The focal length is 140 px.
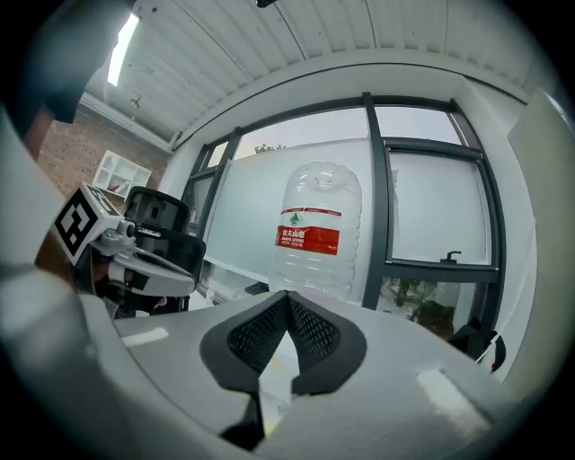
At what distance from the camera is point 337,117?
1008 mm

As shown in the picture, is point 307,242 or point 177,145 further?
point 177,145

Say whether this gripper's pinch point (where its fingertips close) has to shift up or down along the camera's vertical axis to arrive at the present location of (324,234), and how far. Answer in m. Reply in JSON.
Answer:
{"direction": "up", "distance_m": 0.038}

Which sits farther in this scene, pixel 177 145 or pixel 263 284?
pixel 177 145

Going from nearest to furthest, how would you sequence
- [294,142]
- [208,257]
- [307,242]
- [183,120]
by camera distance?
[307,242], [294,142], [208,257], [183,120]

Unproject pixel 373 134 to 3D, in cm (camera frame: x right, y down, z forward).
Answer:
(58.5, -63.8, 74.1)

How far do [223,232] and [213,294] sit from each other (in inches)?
23.64

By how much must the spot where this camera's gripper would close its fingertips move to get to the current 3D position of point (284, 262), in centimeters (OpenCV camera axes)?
(-0.2, 3.0, 20.2)

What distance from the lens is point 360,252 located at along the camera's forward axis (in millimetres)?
710

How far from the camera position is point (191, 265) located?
544 millimetres

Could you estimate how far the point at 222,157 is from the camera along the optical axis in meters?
1.518

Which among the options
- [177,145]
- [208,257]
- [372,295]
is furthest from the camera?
[177,145]

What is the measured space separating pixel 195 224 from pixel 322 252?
179.2 cm

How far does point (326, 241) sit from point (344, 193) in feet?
0.402

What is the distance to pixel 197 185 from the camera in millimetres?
1791

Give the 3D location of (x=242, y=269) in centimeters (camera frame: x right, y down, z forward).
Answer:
(-39.6, 37.0, 110.1)

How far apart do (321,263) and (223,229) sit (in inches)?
50.12

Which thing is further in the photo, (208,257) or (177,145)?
(177,145)

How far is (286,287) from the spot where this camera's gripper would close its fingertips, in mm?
206

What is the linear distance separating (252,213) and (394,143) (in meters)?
1.208

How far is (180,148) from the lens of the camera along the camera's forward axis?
201.6 centimetres

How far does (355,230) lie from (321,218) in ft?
0.325

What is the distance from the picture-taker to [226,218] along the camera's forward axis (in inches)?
51.96

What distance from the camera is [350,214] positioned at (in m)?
0.303

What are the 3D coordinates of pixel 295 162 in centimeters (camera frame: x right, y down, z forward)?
(5.6, -54.4, 108.0)

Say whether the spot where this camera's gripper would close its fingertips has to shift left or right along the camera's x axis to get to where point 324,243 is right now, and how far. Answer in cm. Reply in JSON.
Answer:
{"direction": "right", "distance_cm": 8.3}

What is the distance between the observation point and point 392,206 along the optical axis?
25.85 inches
